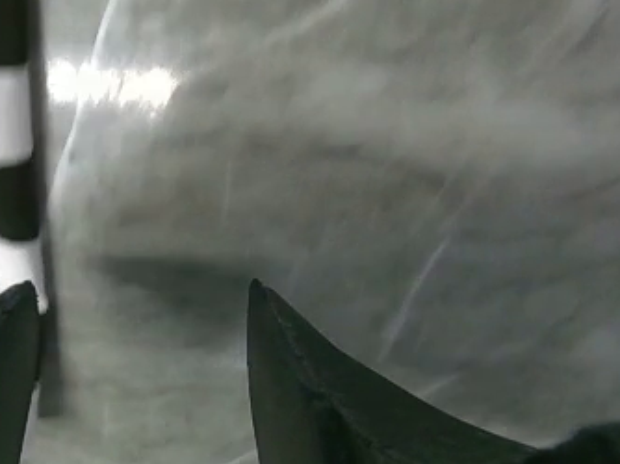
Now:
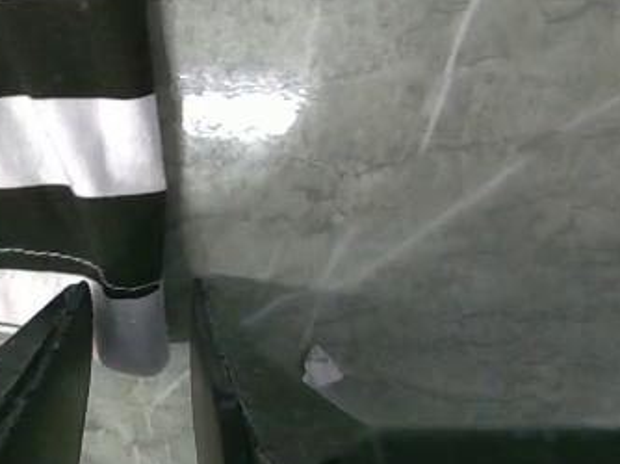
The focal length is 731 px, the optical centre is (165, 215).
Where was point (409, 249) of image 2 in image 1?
hidden
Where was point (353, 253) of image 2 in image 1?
hidden
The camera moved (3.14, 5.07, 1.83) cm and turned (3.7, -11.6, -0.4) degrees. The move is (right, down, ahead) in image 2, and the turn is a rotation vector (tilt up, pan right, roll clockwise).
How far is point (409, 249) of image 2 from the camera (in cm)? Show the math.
Match in image 1: hidden, so can't triangulate
Depth by eye ~ 12.6 cm
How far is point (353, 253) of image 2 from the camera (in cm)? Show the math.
Match in image 1: hidden, so can't triangulate
Depth by eye ~ 13.1 cm
